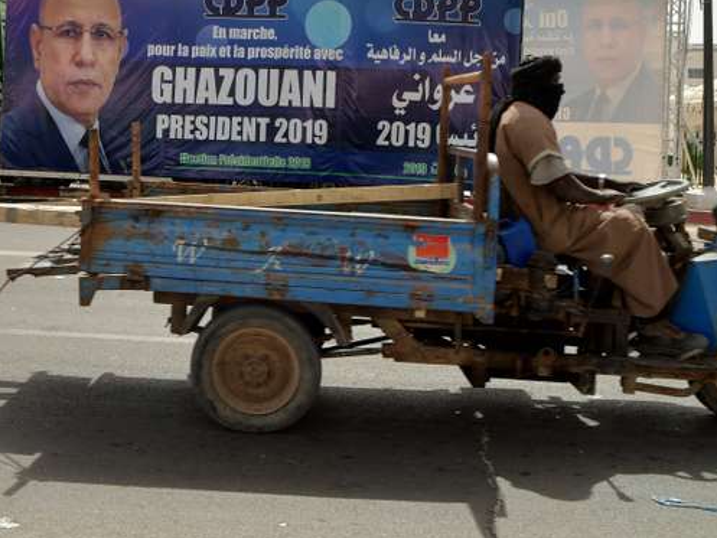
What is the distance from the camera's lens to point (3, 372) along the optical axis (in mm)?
6716

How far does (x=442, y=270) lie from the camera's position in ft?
17.4

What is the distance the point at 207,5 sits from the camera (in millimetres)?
16763

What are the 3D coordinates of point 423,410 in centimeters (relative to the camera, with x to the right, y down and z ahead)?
(36, 78, 622)

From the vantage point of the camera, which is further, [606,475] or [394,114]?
[394,114]

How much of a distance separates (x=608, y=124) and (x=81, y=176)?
8.51 metres

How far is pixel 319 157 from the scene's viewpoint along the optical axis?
16746mm

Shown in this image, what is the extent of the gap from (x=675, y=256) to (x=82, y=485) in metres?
3.08

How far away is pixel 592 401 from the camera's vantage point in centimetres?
649

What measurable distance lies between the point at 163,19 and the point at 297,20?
2042 mm

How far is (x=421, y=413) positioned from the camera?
617 centimetres

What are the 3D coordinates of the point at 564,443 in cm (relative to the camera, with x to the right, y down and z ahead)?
(104, 88, 568)

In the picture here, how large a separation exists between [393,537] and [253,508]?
2.05ft

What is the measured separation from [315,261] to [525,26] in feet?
47.4

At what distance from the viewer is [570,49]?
18881mm

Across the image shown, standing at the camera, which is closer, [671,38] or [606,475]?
[606,475]

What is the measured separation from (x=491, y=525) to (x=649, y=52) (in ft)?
50.1

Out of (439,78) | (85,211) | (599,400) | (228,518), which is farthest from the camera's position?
(439,78)

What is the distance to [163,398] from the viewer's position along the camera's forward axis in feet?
20.7

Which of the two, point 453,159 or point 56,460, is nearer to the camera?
point 56,460

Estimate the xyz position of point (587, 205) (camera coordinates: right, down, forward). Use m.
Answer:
(1.12, -0.31, 5.53)

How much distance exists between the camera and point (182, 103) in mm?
16932

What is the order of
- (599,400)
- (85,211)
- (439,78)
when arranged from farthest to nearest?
(439,78)
(599,400)
(85,211)
